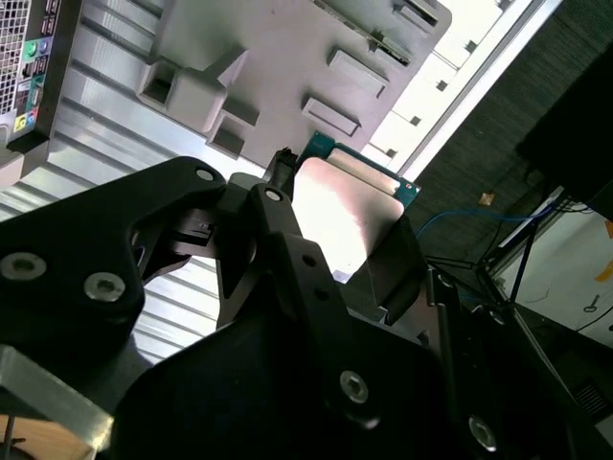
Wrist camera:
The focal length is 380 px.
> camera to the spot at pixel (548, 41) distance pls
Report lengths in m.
1.086 meters
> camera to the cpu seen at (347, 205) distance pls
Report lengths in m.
0.147 meters
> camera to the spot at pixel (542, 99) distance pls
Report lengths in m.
1.176 meters
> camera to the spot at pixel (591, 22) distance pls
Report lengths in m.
1.059 meters
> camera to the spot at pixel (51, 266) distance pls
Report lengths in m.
0.062 meters
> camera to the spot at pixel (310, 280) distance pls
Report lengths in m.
0.082 meters
